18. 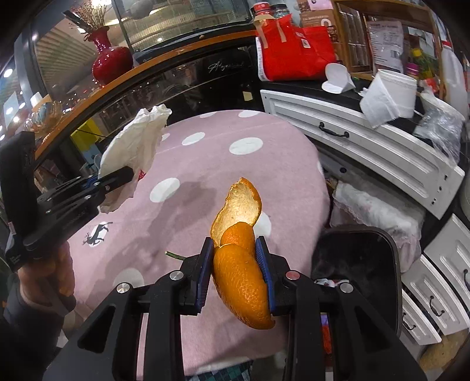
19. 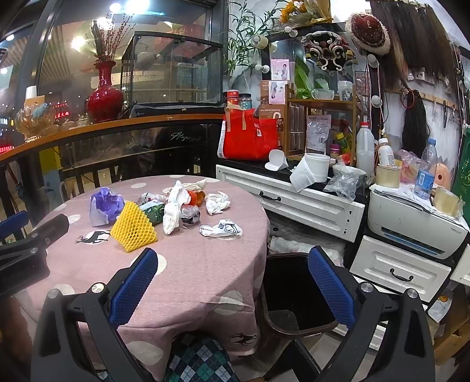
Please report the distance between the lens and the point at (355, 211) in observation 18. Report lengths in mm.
475 millimeters
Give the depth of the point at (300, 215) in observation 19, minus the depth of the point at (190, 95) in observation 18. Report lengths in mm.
-418 millimeters
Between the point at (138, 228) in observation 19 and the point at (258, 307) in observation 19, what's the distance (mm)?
331 millimeters
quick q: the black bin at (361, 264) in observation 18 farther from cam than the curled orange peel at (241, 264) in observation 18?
yes
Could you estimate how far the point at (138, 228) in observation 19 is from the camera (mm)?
341 millimeters
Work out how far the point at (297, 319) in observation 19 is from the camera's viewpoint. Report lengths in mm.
583 millimeters
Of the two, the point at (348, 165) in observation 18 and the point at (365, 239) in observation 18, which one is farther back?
the point at (348, 165) in observation 18
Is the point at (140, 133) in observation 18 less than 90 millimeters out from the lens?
no
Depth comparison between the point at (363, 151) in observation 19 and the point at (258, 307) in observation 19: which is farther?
the point at (363, 151) in observation 19
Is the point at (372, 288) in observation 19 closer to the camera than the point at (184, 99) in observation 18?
yes
